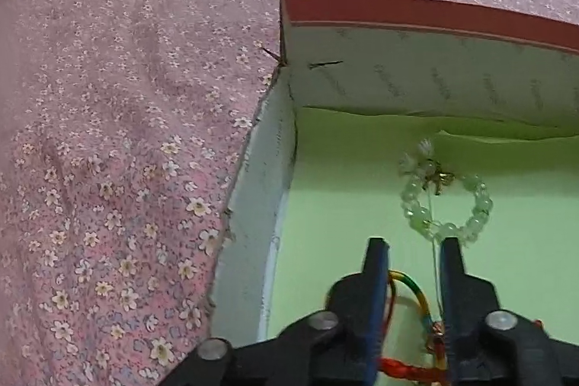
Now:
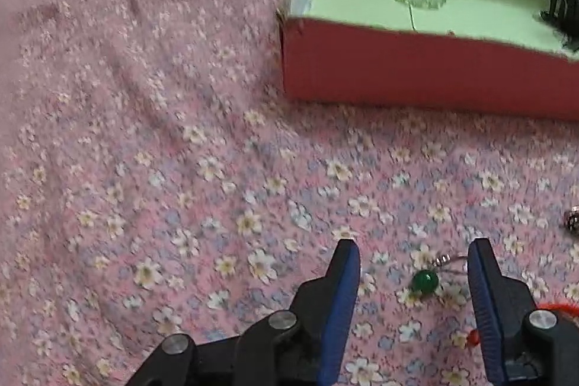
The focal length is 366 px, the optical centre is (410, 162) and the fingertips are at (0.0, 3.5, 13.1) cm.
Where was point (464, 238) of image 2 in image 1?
out of view
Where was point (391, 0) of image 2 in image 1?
[405, 225]
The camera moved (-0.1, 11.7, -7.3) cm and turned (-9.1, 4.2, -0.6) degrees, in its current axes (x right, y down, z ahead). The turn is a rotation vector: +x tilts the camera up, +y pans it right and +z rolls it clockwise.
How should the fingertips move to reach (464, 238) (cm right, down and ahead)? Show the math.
Match in image 1: out of view, so can't triangulate
Depth by eye ≈ 14.3 cm
Right of the camera = (x − centre x) × depth ÷ focal length = (464 − 410) × 14.3 ÷ 366 = 2.1 cm
Down from the camera = (y − centre y) × depth ÷ focal length = (238 − 162) × 14.3 ÷ 366 = 3.0 cm
Offset = (right, down, depth) − fingertips = (2.1, 3.0, 14.3) − (0.0, 3.5, 13.1) = (2.1, -0.5, 1.2) cm
Between the fingers? maybe
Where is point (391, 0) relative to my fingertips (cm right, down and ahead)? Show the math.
Match in image 1: (405, 225)
Lens distortion: too large to triangulate
Depth by eye ≈ 23.9 cm
Right of the camera ≈ -1.4 cm
Down from the camera ≈ -11.4 cm
Offset = (right, down, depth) − fingertips = (-1.4, -11.4, 23.9) − (0.0, 3.5, 13.1) = (-1.4, -14.9, 10.8) cm
Between the fingers? no
